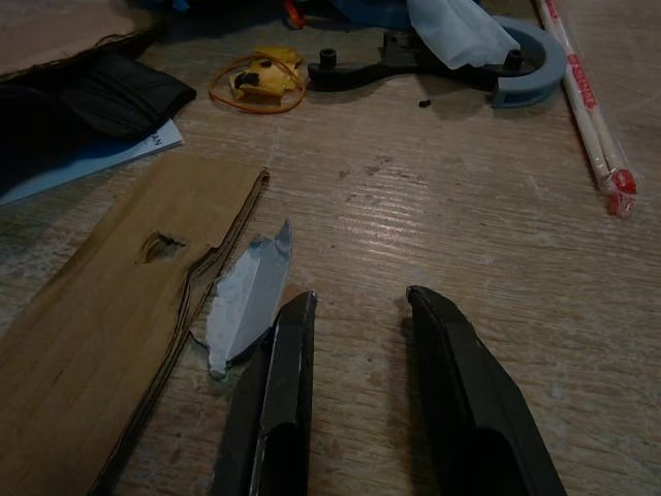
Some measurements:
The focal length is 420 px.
estimated depth of the spot at pixel <561, 281>:
5.0 inches
range the spot at pixel <561, 281> to the spot at pixel <475, 292>:
1.1 inches
the spot at pixel <346, 286> depth estimate:
5.0 inches
